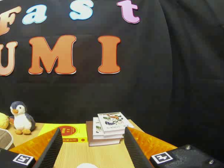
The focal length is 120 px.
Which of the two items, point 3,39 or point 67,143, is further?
point 3,39

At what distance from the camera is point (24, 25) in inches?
27.33

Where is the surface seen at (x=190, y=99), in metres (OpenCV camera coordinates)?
(0.576, 0.128, 0.759)

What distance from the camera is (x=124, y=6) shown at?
2.718 ft

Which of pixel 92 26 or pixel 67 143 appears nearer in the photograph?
pixel 67 143

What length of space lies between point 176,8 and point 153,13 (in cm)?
23.0

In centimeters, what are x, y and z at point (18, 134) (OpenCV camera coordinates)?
(-49.4, 33.2, 47.2)

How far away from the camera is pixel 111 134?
1.702 feet

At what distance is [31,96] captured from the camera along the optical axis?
0.77m

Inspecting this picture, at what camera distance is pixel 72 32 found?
777mm

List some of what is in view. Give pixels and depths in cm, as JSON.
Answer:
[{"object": "penguin plush", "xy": [22, 118], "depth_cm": 51.8}, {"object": "yellow book", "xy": [70, 132], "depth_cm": 54.7}]

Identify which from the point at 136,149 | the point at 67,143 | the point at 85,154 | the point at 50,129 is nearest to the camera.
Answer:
the point at 136,149

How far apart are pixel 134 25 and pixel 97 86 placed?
61.8 centimetres

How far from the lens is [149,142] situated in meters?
0.11

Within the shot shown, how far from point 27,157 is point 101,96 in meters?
0.81

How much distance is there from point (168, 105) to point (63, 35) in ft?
3.32

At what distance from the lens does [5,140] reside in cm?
24.2

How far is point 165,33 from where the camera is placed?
850 mm
